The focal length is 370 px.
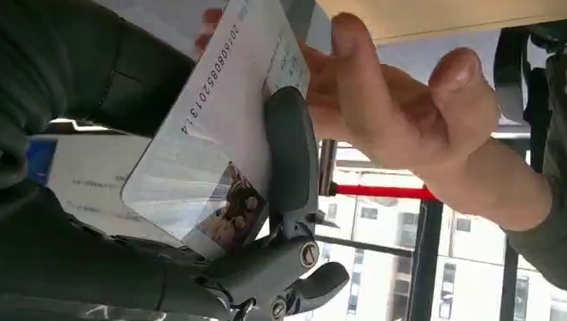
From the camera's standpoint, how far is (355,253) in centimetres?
370.4

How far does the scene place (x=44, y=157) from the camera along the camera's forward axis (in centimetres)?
509.9

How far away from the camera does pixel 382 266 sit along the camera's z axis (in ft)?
11.59

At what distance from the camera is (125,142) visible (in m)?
4.23

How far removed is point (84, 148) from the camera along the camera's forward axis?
464.4 centimetres

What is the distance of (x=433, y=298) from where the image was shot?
3.11 metres

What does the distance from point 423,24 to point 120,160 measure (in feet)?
13.79

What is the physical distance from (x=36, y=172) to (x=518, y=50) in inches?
231.39

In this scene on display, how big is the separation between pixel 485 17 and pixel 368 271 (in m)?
3.40

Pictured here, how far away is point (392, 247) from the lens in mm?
3534

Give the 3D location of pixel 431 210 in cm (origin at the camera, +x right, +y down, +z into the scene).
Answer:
(132.6, 44.9, 328.2)

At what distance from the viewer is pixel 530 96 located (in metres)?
0.96

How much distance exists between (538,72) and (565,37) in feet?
0.88

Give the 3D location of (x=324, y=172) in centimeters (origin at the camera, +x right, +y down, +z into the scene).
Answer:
(18.0, 5.2, 161.2)
